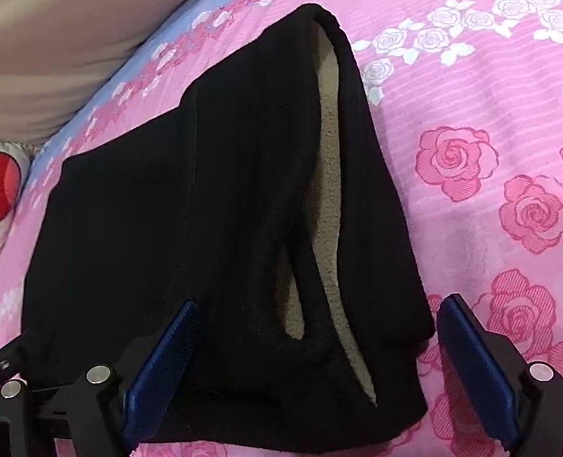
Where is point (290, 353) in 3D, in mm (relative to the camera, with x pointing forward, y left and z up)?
(99, -2, -37)

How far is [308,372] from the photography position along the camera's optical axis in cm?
9.8

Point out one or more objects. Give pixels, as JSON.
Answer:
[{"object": "pants", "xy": [183, 238]}]

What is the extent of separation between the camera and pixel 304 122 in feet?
0.389

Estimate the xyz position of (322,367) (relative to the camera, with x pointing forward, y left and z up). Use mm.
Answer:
(98, -12, -42)

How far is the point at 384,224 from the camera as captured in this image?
4.79 inches

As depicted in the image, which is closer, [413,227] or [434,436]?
[434,436]

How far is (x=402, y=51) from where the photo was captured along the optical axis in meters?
0.183

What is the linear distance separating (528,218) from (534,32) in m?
0.121

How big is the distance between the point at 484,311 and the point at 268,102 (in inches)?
4.58

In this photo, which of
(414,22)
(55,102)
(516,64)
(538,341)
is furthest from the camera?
(55,102)

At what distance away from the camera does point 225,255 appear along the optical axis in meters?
0.122

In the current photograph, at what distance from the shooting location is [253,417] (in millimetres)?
109

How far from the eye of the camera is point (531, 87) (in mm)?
126

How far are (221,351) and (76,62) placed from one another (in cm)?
65.1

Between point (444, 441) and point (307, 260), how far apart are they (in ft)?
0.271

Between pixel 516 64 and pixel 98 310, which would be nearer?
pixel 516 64

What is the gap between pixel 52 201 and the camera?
293mm
